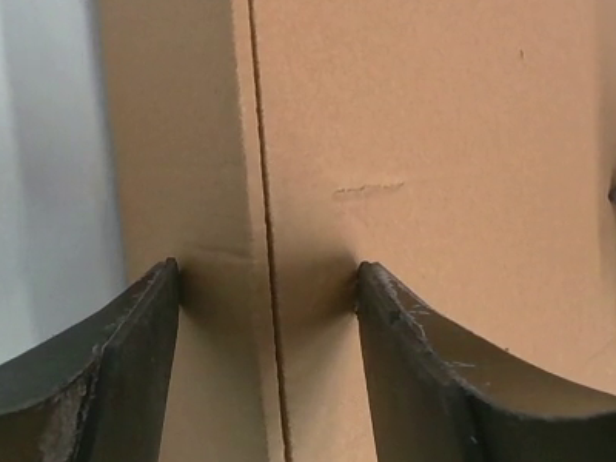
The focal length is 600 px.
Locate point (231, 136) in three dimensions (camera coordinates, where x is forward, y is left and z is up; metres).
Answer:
(0.125, 0.016, 0.020)

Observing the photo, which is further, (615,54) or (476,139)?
(615,54)

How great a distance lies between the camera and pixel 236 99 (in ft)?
0.400

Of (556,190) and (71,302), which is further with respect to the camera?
(556,190)

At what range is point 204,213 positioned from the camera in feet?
0.448

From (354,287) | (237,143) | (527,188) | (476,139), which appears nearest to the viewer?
(237,143)

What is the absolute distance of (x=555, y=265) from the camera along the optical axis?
238 millimetres

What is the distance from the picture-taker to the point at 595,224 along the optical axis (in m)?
0.266

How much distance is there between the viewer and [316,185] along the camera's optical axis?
0.457 ft

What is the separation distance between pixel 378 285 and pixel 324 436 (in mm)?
44

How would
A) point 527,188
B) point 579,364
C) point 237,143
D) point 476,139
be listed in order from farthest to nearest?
point 579,364 > point 527,188 > point 476,139 > point 237,143

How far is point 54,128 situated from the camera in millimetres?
155

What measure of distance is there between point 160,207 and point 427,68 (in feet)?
0.273

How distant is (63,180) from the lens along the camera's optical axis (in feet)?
0.520

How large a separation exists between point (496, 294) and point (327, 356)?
0.083 metres

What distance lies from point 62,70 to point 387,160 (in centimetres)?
9.0

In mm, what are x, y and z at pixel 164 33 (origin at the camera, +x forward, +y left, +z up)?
(137, 34, 46)

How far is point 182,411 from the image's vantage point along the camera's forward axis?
157 mm

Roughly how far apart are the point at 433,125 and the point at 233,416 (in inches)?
3.79

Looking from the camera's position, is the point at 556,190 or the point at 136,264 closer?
the point at 136,264

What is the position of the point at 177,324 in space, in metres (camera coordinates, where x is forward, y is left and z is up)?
(0.144, 0.031, -0.022)

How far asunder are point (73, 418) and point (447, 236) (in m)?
0.132

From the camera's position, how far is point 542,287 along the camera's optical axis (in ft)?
0.757
